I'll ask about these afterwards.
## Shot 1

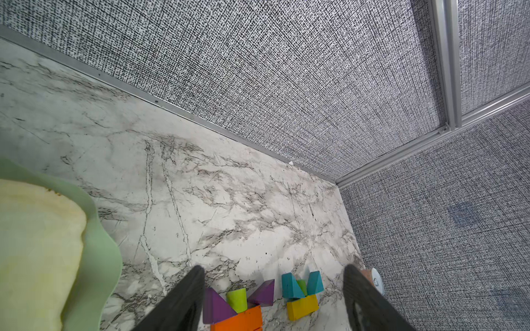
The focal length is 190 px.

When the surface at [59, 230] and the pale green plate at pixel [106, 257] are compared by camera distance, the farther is the pale green plate at pixel [106, 257].
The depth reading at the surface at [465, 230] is 57.9 centimeters.
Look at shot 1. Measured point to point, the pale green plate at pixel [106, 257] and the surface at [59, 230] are 4.5 centimeters apart.
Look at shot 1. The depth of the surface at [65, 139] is 24.1 centimeters.
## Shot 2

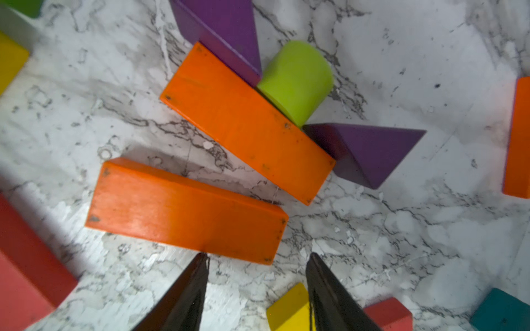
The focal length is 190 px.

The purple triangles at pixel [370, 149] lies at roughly 8.8 centimeters from the camera.
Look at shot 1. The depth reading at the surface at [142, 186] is 28.1 centimeters.
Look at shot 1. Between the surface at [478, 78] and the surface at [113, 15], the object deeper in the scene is the surface at [478, 78].
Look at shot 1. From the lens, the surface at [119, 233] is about 24.0 centimeters away.
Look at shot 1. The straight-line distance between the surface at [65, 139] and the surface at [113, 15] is 18.6 centimeters.
